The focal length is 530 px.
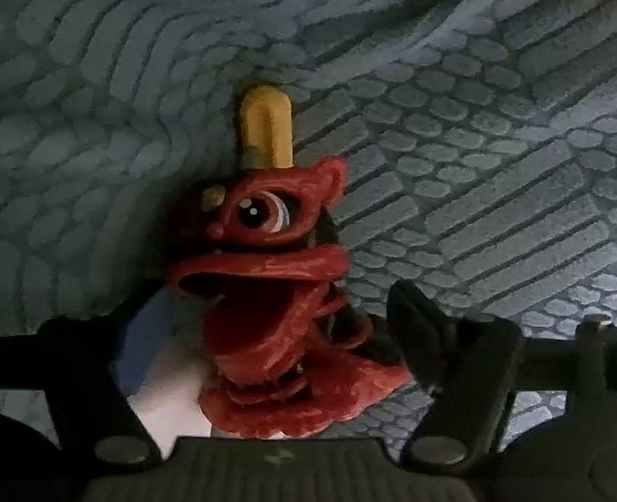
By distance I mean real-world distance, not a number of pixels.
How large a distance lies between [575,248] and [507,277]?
32 mm

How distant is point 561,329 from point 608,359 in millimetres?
138

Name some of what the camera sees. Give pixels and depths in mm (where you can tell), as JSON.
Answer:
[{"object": "yellow peg", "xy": [265, 136]}, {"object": "red lion figurine", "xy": [276, 290], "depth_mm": 146}, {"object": "blue textured blanket", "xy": [605, 161], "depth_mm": 174}]

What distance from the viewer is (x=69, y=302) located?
12.5 centimetres

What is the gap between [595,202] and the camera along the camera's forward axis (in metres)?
0.183

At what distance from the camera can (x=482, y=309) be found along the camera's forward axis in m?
0.228

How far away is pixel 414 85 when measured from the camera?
17.9cm

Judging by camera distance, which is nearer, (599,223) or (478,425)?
(478,425)

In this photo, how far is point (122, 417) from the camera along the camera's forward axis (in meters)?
0.072

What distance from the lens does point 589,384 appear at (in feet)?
0.261

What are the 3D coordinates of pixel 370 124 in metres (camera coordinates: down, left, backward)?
(-0.046, -0.023, -0.191)

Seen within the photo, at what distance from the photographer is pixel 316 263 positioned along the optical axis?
0.140m

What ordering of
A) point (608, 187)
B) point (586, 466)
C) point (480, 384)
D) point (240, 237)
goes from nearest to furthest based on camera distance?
point (586, 466) → point (480, 384) → point (240, 237) → point (608, 187)

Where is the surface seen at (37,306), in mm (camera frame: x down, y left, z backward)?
(15, 63, -115)

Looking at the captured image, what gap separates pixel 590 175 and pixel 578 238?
0.027 m

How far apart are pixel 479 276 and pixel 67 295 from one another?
16.4 cm

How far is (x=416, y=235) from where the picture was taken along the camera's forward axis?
220 mm

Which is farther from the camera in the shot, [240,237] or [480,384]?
[240,237]
